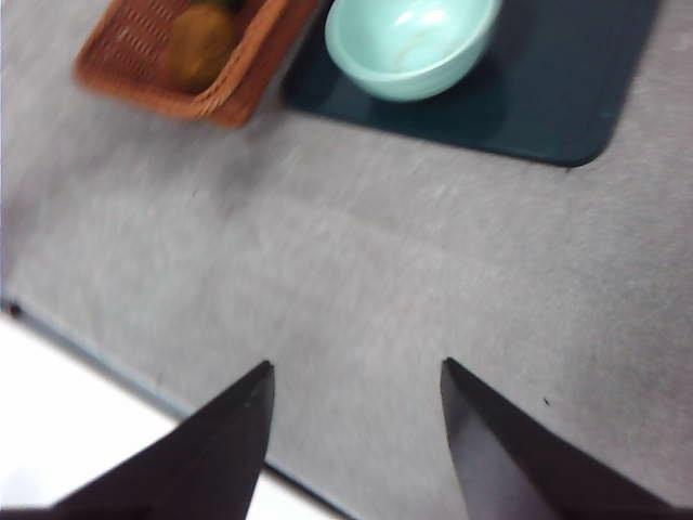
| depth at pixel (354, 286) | 13.6 in |
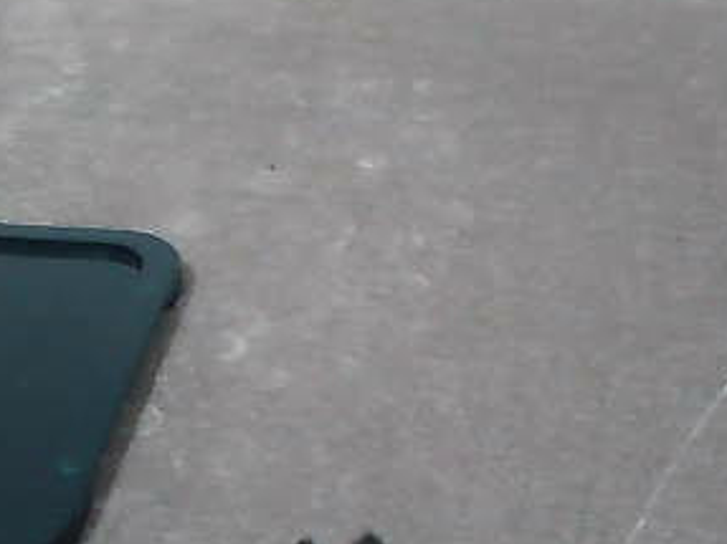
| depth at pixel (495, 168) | 18.1 in |
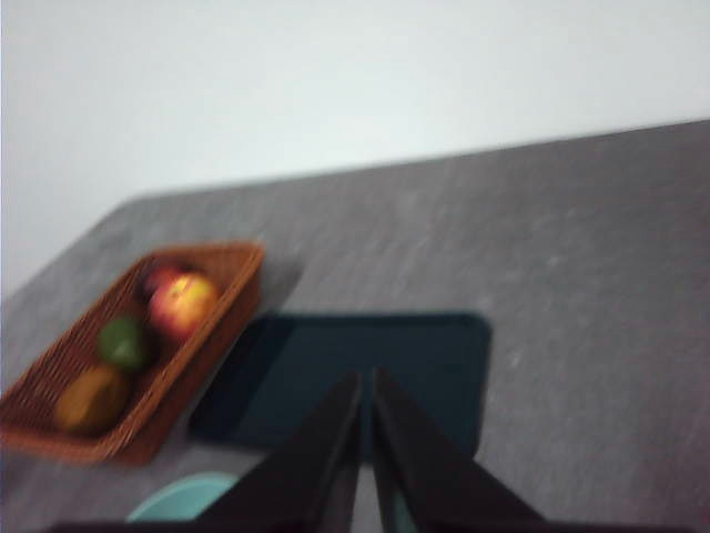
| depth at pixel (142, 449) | 17.4 in |
